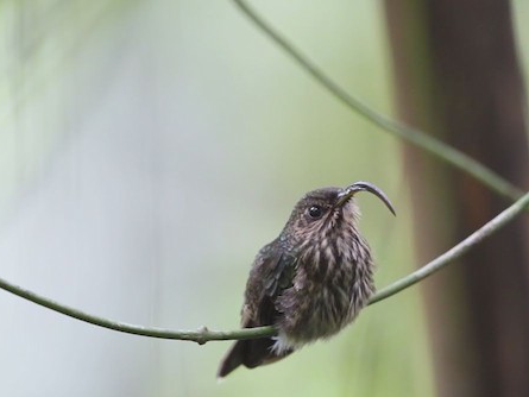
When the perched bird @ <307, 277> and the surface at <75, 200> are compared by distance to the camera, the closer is the perched bird @ <307, 277>.
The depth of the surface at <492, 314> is 22.7 in.
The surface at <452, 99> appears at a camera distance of 23.5 in.
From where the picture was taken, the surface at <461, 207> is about 23.6 in away.
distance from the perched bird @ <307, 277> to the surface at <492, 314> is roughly 3.2 in
